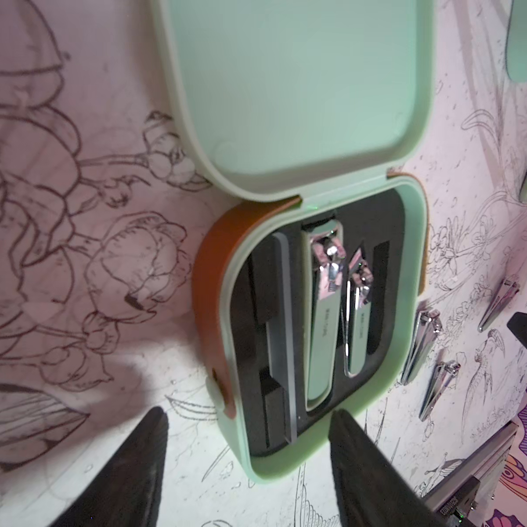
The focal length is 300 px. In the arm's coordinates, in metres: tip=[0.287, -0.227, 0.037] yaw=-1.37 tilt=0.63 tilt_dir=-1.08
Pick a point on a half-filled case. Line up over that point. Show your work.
Half-filled case: at (272, 470)
Where the gripper would land: (243, 416)
Offset right in the image ≈ 0.017 m
Offset up in the image ≈ -0.037 m
Image right, in the arm's axes = (cos(yaw), sin(yaw)) = (cos(-1.37), sin(-1.37)) = (0.199, -0.980)
Image up, in the arm's axes = (-sin(yaw), cos(yaw)) = (0.980, 0.199)
Move = offset right * image right + offset up * image up = 0.017 * (0.199, -0.980) + (-0.037) * (0.980, 0.199) = (-0.033, -0.024) m
New position = tip + move = (0.287, -0.227) + (-0.033, -0.024) = (0.254, -0.251) m
Distance to move = sqrt((-0.033)^2 + (-0.024)^2) = 0.041 m
Lined up to begin with (within 0.02 m)? 0.041 >= 0.02, so no
